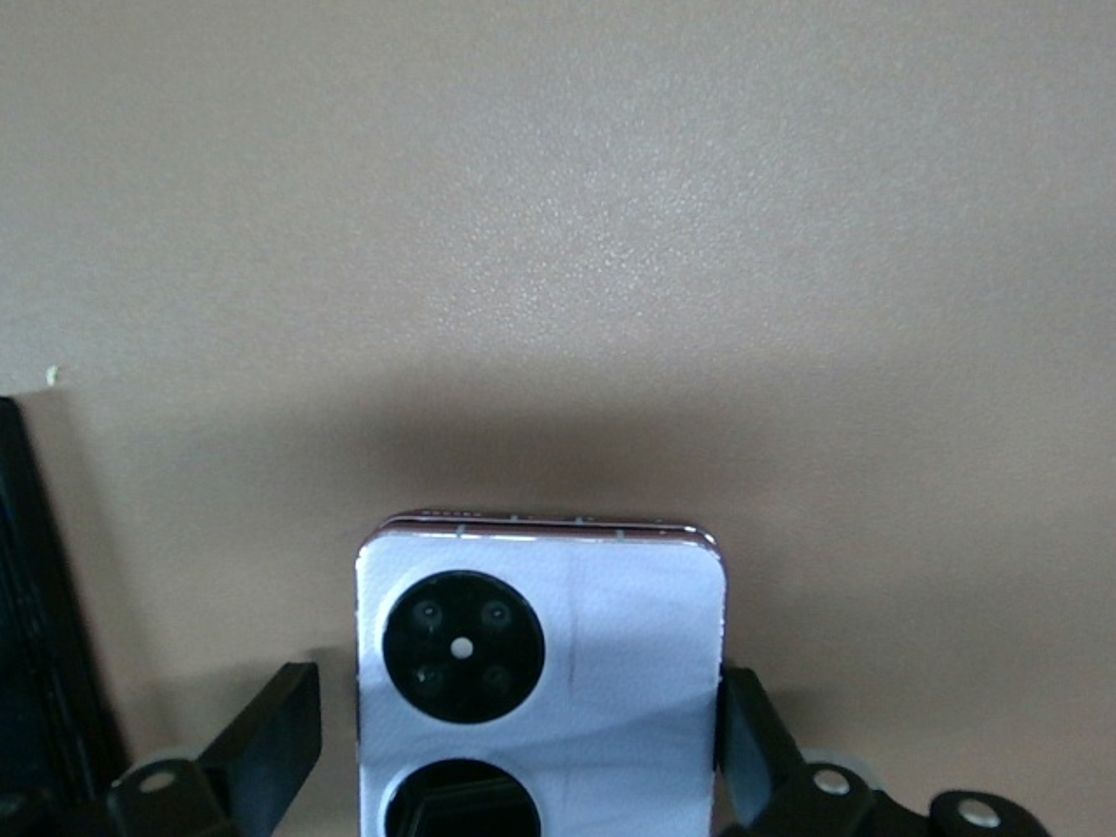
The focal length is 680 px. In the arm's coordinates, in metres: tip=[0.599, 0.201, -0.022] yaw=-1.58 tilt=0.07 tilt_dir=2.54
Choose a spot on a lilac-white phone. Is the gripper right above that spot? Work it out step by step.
Lilac-white phone: pixel (537, 673)
Going straight down, the gripper lands at: (521, 681)
Error right in the image: about 0.007 m
Error up in the image: about 0.017 m
Image right, in the arm's axes = (cos(yaw), sin(yaw)) = (cos(-1.58), sin(-1.58)) = (-0.009, -1.000)
Image up, in the arm's axes = (-sin(yaw), cos(yaw)) = (1.000, -0.009)
Move = error right * image right + error up * image up = 0.007 * (-0.009, -1.000) + 0.017 * (1.000, -0.009) = (0.017, -0.007) m
Goal = tip + move = (0.599, 0.201) + (0.017, -0.007) = (0.616, 0.194) m
Length of the move = sqrt(0.017^2 + (-0.007)^2) = 0.018 m
Lined up (within 0.02 m)? 0.018 < 0.02, so yes
